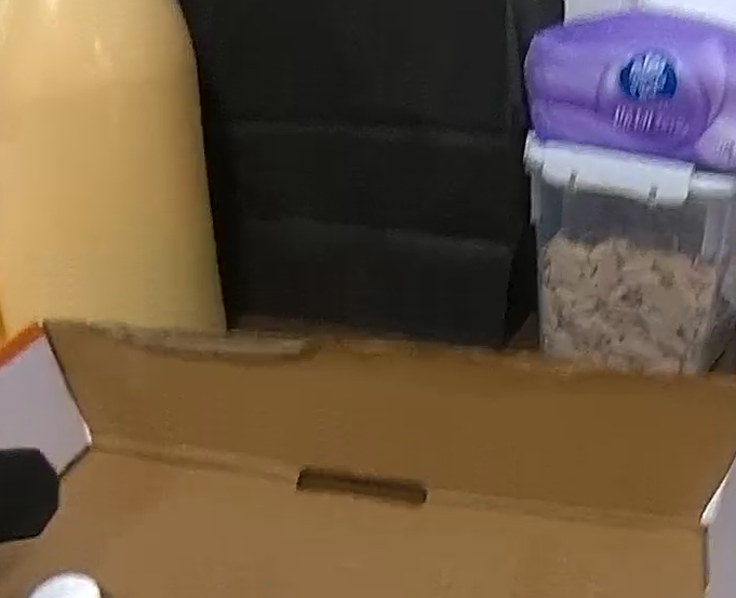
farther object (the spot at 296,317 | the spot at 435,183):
the spot at 296,317
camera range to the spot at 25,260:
419 millimeters
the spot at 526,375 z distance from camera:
297 millimeters
